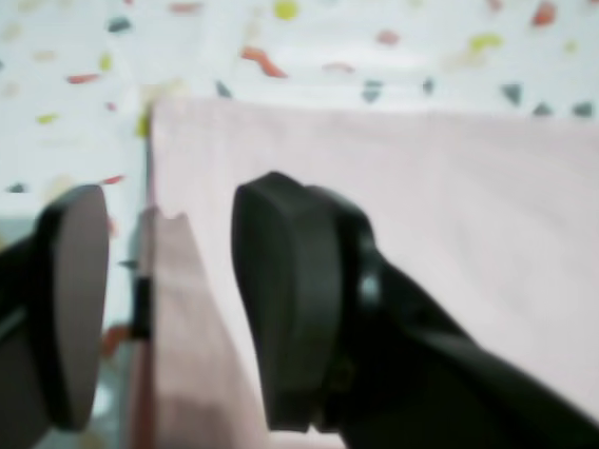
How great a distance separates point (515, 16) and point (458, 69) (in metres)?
0.037

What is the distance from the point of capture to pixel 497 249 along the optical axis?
8.04 inches

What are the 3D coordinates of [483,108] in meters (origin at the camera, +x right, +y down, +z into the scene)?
(0.065, -0.042, 0.227)

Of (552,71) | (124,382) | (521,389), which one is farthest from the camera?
(552,71)

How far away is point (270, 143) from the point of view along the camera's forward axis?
21.0 cm

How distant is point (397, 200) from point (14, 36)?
157 mm

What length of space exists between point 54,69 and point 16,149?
36mm

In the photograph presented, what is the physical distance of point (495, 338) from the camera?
0.190 metres

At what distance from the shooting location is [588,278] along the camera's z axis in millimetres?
204

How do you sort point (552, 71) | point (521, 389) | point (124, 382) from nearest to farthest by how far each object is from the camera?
point (521, 389) < point (124, 382) < point (552, 71)

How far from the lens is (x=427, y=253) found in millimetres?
200

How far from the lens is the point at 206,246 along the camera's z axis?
0.190m

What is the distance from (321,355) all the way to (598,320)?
0.143m

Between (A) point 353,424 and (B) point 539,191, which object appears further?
(B) point 539,191

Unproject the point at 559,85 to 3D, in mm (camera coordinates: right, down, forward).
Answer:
(94, -50, 236)

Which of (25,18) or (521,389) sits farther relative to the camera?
(25,18)

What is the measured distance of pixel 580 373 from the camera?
18.9 cm

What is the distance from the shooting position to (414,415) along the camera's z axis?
0.257ft

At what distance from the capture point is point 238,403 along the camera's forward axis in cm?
17.1

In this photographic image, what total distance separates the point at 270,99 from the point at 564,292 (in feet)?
0.389

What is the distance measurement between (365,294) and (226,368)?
0.101 m

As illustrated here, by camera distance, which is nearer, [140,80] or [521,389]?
[521,389]

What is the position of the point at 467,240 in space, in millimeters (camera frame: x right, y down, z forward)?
(54, 6, 204)
